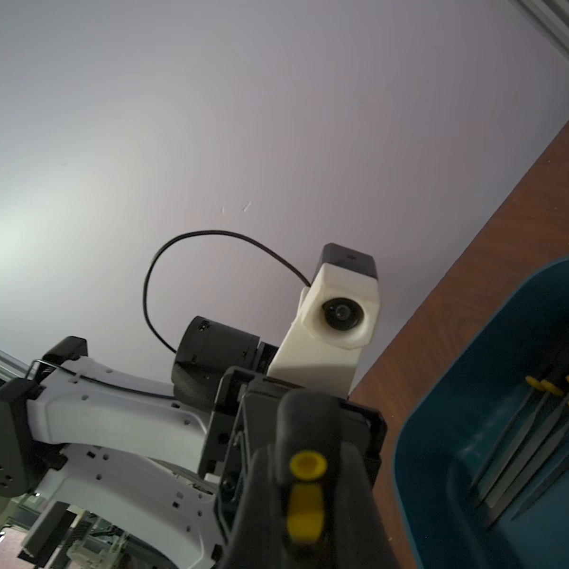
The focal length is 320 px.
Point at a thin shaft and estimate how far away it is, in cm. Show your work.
Pixel: (496, 445)
Endpoints: (469, 489), (532, 388)
Span in the image = √((532 - 469)² + (489 - 388)²) = 119 px
Real span ≈ 10.3 cm
Distance from the camera = focal length · real span / span in the image = 320 · 10.3 / 119 = 27.7 cm
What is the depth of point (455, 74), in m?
0.50
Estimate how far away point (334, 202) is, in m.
0.56
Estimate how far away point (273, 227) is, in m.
0.58
